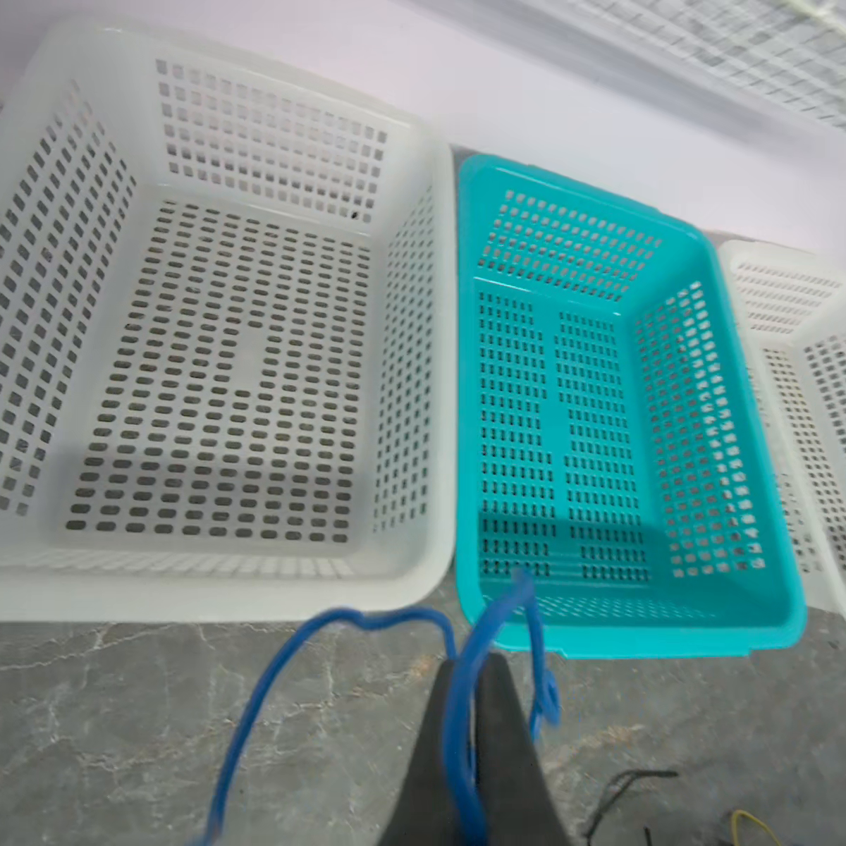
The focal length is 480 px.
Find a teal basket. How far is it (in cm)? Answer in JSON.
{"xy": [617, 474], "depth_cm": 44.8}
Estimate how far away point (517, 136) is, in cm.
42.4
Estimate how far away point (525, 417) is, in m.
0.43
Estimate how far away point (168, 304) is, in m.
0.36
